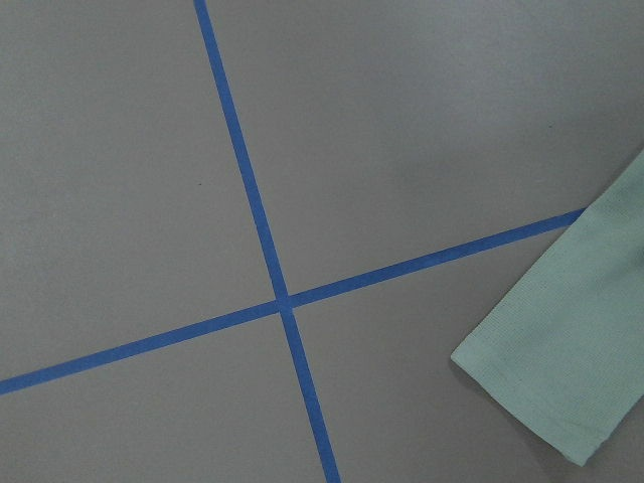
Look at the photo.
I need to know: is the point at (146,325) over 200 millimetres from the camera? (Y/N) Y
Where along the depth axis is the point at (546,320), counting from the camera? Use millimeters. Roughly is fine. 357 millimetres
Determine whether the point at (201,263) is located at a distance greater than 900 millimetres from the camera. (Y/N) N
Please compute the straight-line distance between the point at (201,263) and the point at (146,325). Use millimeters. Roughly is fine. 62 millimetres
